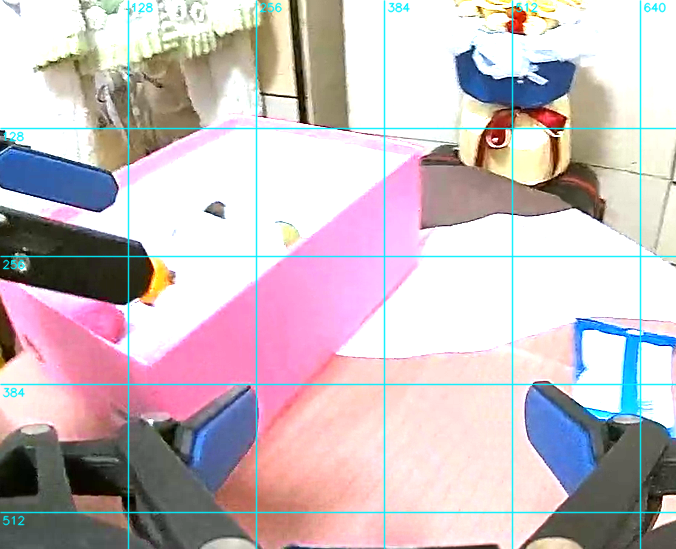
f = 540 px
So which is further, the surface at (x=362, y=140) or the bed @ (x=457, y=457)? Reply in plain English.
Between the surface at (x=362, y=140) and the bed @ (x=457, y=457), the one lying at greater depth is the surface at (x=362, y=140).
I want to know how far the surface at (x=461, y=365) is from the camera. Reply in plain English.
In camera coordinates, the surface at (x=461, y=365) has a depth of 38.5 centimetres.
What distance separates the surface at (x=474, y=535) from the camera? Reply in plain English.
In this image, the depth of the surface at (x=474, y=535) is roughly 27.4 centimetres.
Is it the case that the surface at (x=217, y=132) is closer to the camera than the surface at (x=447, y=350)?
No.
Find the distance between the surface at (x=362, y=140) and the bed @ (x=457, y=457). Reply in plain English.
Going straight from the surface at (x=362, y=140) to the bed @ (x=457, y=457) covers 27.2 centimetres.
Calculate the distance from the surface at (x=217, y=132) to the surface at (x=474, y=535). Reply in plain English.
As the crow flies, the surface at (x=217, y=132) to the surface at (x=474, y=535) is 41.8 centimetres.
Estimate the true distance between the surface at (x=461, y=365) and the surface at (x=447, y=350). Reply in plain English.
The surface at (x=447, y=350) lies at a distance from the surface at (x=461, y=365) of about 1.8 centimetres.
